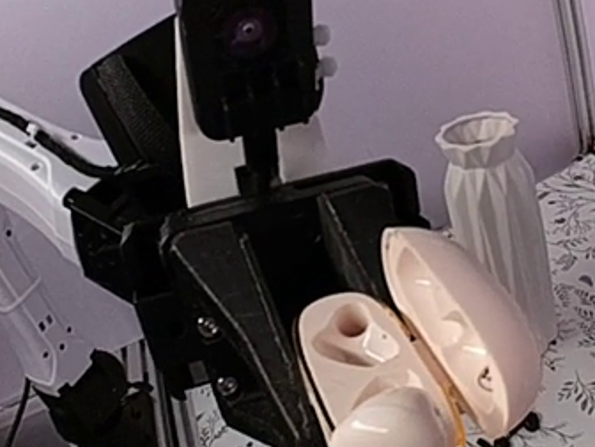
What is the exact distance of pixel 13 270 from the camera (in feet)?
1.577

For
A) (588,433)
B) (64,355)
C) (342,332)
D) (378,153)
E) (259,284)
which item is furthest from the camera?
(378,153)

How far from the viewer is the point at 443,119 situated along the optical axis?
2.674ft

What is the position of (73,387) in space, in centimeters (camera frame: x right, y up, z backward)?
(-21.2, -15.3, -52.9)

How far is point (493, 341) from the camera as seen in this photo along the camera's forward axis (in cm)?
9.5

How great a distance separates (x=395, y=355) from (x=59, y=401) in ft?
1.646

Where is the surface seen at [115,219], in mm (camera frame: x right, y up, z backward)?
(-95, 2, -309)

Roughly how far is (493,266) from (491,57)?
16.29 inches

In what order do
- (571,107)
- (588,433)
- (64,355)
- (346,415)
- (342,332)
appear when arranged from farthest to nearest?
1. (571,107)
2. (64,355)
3. (588,433)
4. (342,332)
5. (346,415)

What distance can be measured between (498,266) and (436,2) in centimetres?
41.0

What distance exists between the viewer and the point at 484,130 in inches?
19.30

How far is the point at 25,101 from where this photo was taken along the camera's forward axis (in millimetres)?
660

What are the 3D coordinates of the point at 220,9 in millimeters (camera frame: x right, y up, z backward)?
(-20, 54, -146)

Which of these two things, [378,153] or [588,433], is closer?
[588,433]

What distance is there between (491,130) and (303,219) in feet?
1.151

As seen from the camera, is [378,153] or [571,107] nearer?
[378,153]

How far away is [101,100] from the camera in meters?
0.258

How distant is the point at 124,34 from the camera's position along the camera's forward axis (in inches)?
26.07

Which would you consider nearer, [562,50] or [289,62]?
[289,62]

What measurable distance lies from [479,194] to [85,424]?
0.418 meters

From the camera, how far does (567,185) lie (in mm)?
782

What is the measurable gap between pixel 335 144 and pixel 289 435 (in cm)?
67.7

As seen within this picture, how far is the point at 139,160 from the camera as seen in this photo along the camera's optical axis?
0.860 feet
